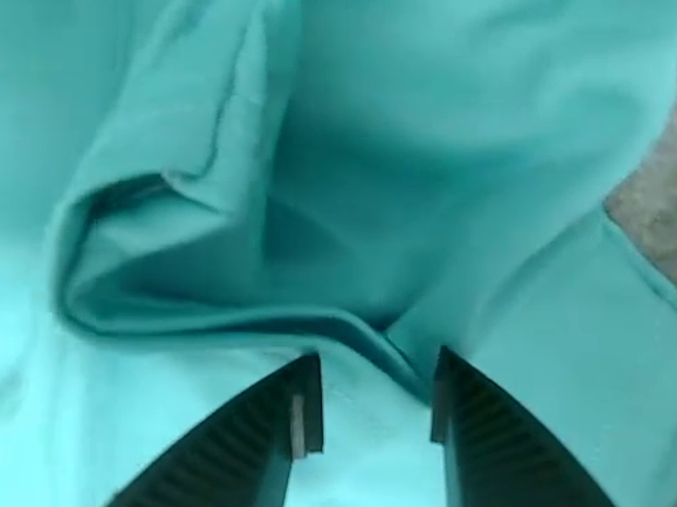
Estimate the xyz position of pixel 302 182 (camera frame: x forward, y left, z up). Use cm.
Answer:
(12.6, 0.7, 1.4)

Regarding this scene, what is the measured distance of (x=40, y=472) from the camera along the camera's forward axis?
0.465 feet

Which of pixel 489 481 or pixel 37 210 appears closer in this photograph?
pixel 489 481

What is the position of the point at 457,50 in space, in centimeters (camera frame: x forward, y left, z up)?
(11.5, -2.2, 3.8)

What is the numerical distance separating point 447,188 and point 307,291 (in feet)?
0.117

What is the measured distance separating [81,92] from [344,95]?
0.050 meters

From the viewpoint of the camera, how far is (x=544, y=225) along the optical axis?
4.79 inches

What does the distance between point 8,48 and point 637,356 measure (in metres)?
0.145

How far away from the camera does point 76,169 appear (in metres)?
0.124

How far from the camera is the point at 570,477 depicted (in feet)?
0.295

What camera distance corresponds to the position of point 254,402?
116 millimetres

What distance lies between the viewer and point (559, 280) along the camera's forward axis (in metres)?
0.128

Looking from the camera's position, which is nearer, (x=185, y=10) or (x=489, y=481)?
(x=489, y=481)

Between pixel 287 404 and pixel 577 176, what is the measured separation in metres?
0.071

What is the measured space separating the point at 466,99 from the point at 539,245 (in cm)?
3.3

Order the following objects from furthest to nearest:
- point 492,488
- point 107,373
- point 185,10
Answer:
1. point 107,373
2. point 185,10
3. point 492,488

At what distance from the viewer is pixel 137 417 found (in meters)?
0.139

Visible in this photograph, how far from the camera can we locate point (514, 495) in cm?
8.8

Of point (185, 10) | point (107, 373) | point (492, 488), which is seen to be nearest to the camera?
point (492, 488)

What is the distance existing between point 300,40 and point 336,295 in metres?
0.050

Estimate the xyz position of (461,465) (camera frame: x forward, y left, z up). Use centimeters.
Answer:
(9.7, -1.9, -3.4)

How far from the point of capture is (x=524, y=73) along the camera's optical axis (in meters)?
0.114

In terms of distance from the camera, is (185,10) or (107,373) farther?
(107,373)
